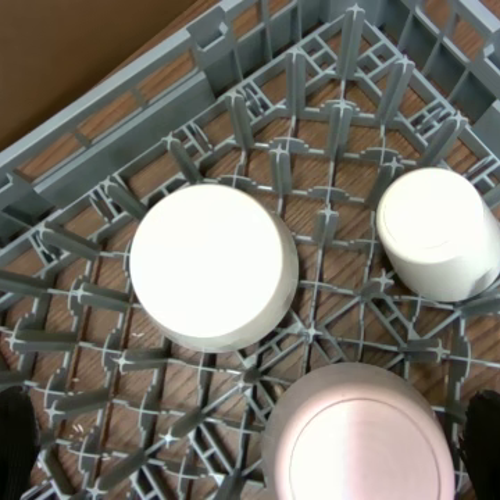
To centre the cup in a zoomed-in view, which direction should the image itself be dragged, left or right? Left.
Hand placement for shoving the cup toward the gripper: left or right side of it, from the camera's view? Right.
